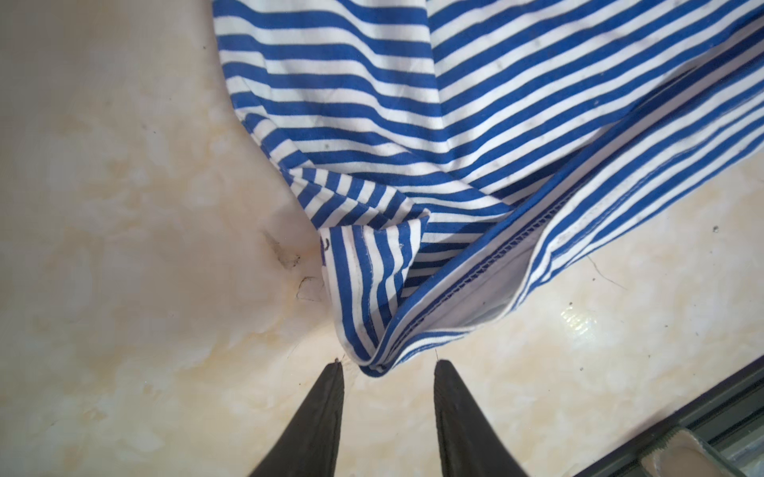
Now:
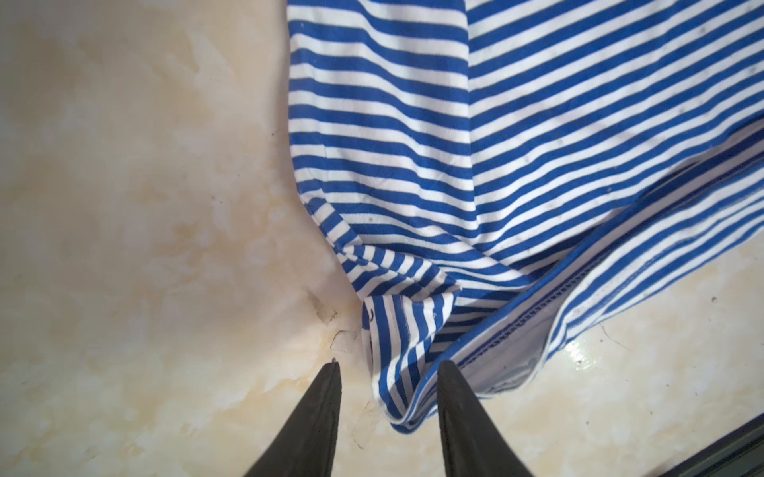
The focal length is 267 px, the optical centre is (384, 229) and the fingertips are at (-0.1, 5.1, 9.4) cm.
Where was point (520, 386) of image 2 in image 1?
[500, 316]
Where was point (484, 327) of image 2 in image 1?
[460, 261]
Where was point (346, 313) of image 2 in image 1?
[310, 257]
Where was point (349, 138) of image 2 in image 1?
[291, 46]
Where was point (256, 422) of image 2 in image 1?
[224, 380]
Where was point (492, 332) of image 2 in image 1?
[468, 265]
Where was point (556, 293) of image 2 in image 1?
[539, 221]
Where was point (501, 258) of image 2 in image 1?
[478, 187]
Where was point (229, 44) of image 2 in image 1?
out of view
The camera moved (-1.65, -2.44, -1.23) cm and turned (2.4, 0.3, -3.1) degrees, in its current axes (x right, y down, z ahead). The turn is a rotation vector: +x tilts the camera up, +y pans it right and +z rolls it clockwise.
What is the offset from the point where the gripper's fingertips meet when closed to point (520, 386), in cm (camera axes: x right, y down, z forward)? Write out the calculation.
In image 1: (500, 316)
Lens distortion: small, but non-square pixels can throw off triangulation
Estimated depth ≈ 11.4 cm
Right of the camera ≈ 5.8 cm
Down from the camera ≈ 6.3 cm
Offset = (right, down, depth) - fingertips = (5.8, 6.3, 11.4) - (-0.1, 5.1, 9.4) = (5.9, 1.2, 2.0) cm
If I closed now, would that point be between the fingertips? no
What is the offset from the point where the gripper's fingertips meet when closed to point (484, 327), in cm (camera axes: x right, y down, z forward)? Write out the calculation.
In image 1: (460, 261)
Lens distortion: small, but non-square pixels can throw off triangulation
Estimated depth ≈ 12.5 cm
Right of the camera ≈ 4.7 cm
Down from the camera ≈ 4.3 cm
Offset = (right, down, depth) - fingertips = (4.7, 4.3, 12.5) - (-0.1, 5.1, 9.4) = (4.8, -0.8, 3.1) cm
If I closed now, would that point be between the fingertips? no
